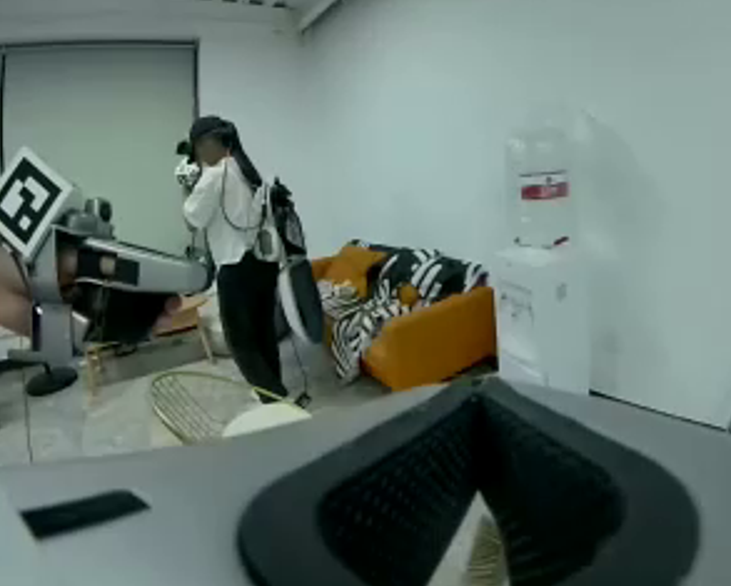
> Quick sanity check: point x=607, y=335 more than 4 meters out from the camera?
No
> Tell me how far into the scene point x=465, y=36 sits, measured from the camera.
Approximately 1.78 meters
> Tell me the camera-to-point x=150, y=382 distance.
Approximately 2.84 meters
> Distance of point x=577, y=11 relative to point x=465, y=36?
Approximately 0.76 meters
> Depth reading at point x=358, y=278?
Approximately 2.79 meters
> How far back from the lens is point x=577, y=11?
Approximately 1.16 meters
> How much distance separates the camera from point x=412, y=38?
Approximately 2.20 meters
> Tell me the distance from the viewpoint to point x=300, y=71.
Approximately 3.79 meters
